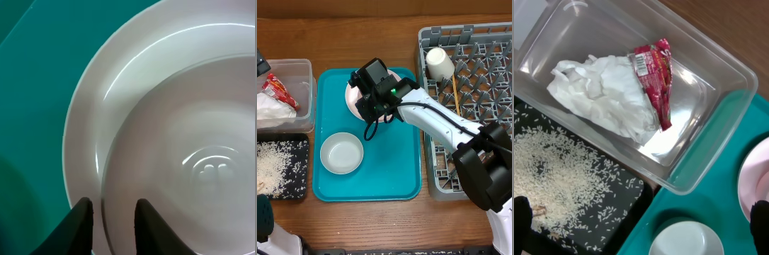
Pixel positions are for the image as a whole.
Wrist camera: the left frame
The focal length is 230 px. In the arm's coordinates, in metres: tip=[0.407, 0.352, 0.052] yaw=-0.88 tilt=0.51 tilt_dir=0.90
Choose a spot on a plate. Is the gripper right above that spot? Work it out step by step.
Plate: at (83, 121)
Where the gripper would land: (119, 192)
Error right in the picture ≈ -0.022 m
Error up in the picture ≈ 0.041 m
Picture right, in the arm's axes = (cos(yaw), sin(yaw)) = (cos(-0.88), sin(-0.88)) = (0.637, -0.771)
Picture up, in the arm's axes = (-sin(yaw), cos(yaw)) = (0.771, 0.637)
Move = error right * picture right + error up * picture up = -0.022 * (0.637, -0.771) + 0.041 * (0.771, 0.637) = (0.018, 0.043) m
Goal = tip + move = (0.407, 0.352) + (0.018, 0.043) = (0.425, 0.395) m
Distance to move = sqrt(0.018^2 + 0.043^2) = 0.047 m
Lined up (within 0.02 m)? 0.047 >= 0.02, so no
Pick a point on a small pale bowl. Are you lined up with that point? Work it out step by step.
Small pale bowl: at (207, 163)
Where the gripper would land: (119, 192)
Error right in the picture ≈ 0.050 m
Error up in the picture ≈ 0.017 m
Picture right, in the arm's axes = (cos(yaw), sin(yaw)) = (cos(-0.88), sin(-0.88)) = (0.637, -0.771)
Picture up, in the arm's axes = (-sin(yaw), cos(yaw)) = (0.771, 0.637)
Move = error right * picture right + error up * picture up = 0.050 * (0.637, -0.771) + 0.017 * (0.771, 0.637) = (0.045, -0.028) m
Goal = tip + move = (0.407, 0.352) + (0.045, -0.028) = (0.452, 0.324) m
Distance to move = sqrt(0.045^2 + (-0.028)^2) = 0.053 m
Lined up (within 0.02 m)? 0.053 >= 0.02, so no
